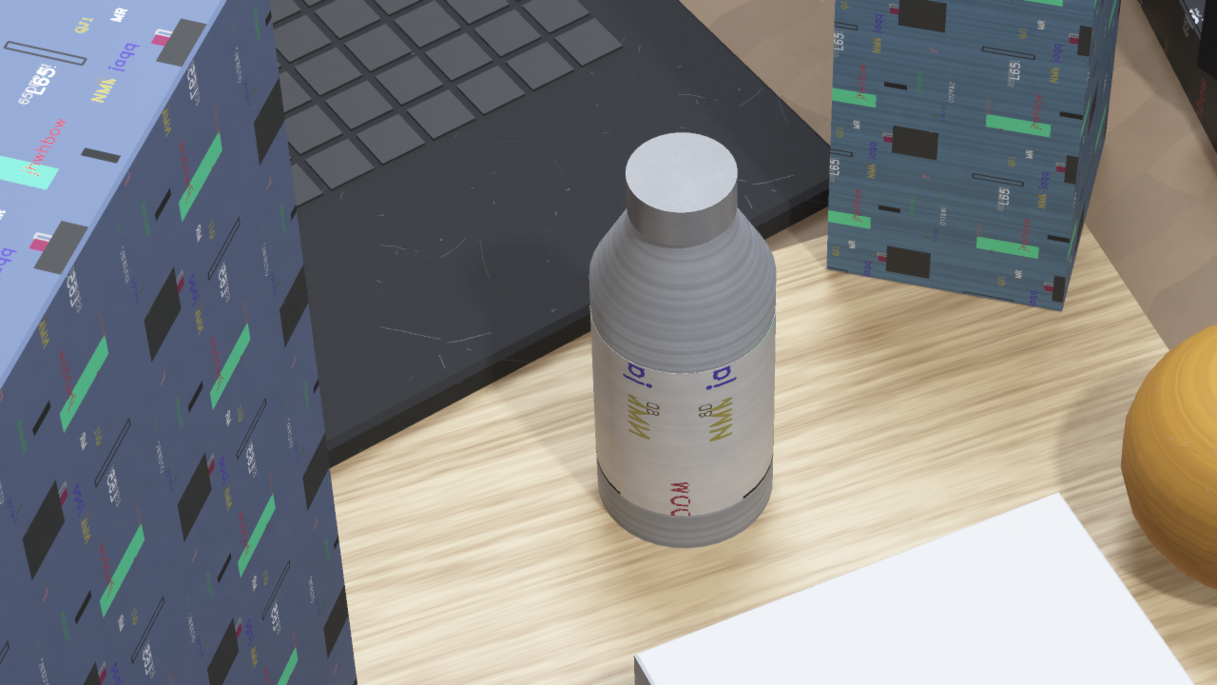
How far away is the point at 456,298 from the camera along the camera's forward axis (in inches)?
42.66

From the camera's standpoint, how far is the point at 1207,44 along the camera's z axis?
43.57 inches

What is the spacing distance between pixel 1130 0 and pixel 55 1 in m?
0.520

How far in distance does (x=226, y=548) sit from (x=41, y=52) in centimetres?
14.5

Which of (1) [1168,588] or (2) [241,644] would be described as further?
(1) [1168,588]

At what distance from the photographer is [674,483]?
1010mm

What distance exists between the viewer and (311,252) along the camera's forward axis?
1098 millimetres

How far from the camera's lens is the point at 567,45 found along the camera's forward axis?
3.790 ft

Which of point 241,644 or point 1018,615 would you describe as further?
point 1018,615

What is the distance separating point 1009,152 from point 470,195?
17.5 cm

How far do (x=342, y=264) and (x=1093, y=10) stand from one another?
24.9 centimetres

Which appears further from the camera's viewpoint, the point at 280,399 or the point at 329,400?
the point at 329,400

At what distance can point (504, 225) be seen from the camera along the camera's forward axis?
1104mm

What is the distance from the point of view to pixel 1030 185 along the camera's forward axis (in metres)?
1.052

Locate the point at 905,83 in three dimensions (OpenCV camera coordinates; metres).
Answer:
(0.086, -0.075, 1.035)

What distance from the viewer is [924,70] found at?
102.9cm

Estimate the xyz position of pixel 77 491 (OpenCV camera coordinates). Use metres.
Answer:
(-0.109, 0.031, 0.732)
